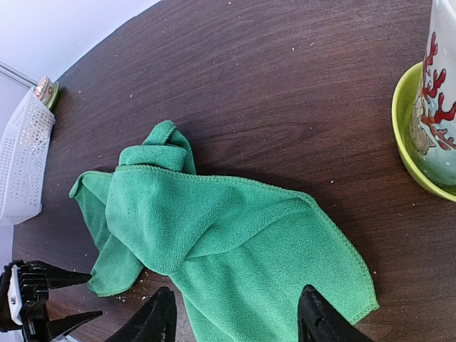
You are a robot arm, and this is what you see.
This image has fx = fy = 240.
> If the gripper visits the cup at pixel (431, 146) and then comes home, is the homeward part of the trip rightward as seen from the wrist camera?
no
> With col = int(2 * x / width), which index would the cup at pixel (431, 146) get, column 1 or column 0?
column 1
